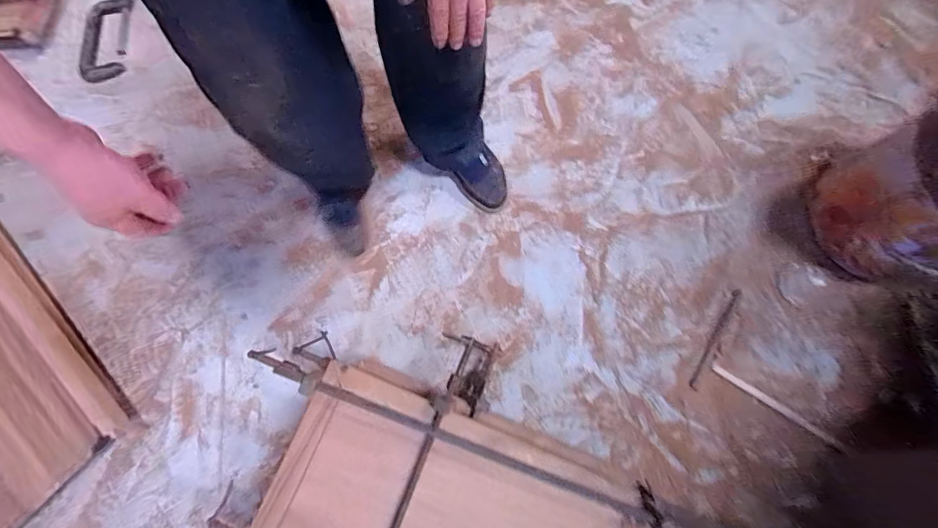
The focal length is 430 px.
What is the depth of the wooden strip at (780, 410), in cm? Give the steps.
Endpoints: (711, 364), (846, 449)
True size ≈ 31.0 cm
Size in the image = √((846 − 711)² + (449 − 364)²) = 160 px
Depth = focal length × true size / size in the image = 430 × 31.0 / 160 = 83.3 cm
